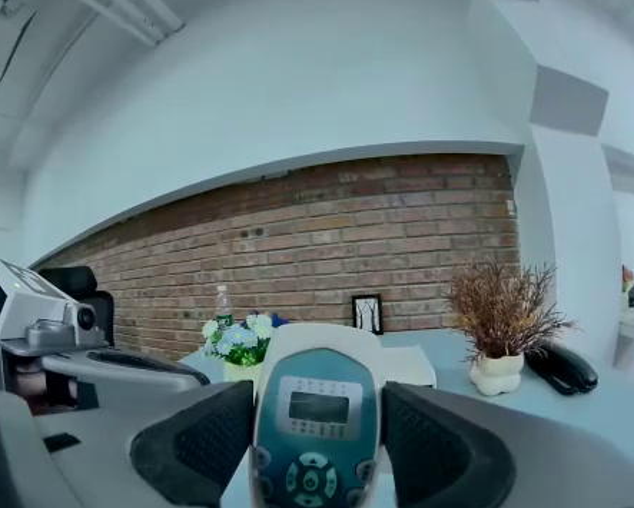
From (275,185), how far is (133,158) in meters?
0.891

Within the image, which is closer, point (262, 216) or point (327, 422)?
point (327, 422)

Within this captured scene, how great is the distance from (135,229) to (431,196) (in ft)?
5.235

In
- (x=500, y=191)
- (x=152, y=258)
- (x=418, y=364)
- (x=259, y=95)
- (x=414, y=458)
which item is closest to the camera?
(x=414, y=458)

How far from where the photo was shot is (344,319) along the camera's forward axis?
2.669 ft

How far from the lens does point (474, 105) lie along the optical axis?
0.628 m

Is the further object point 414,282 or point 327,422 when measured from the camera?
point 414,282

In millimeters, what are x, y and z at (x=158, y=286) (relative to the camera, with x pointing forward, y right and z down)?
(1049, -897, 167)

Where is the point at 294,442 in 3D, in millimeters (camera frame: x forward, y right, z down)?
(69, -10, 77)

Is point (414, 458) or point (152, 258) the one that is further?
point (152, 258)

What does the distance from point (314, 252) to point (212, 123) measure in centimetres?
73.4

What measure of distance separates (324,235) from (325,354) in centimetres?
77.5

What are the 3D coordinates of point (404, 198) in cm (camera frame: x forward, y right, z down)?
(79.5, 33.3, -21.9)

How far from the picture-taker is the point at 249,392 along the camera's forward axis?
8.3 centimetres

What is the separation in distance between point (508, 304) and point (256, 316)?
1.554 feet

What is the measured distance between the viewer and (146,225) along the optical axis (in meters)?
1.088

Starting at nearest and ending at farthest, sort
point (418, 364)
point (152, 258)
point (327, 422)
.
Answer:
point (327, 422), point (418, 364), point (152, 258)

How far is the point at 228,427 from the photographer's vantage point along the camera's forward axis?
0.203ft

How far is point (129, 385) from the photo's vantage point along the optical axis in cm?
8.3

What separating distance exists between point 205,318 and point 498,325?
3.646 feet

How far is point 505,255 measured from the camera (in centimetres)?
69.3

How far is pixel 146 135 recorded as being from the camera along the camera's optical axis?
95.7 centimetres

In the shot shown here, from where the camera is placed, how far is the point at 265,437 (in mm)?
70
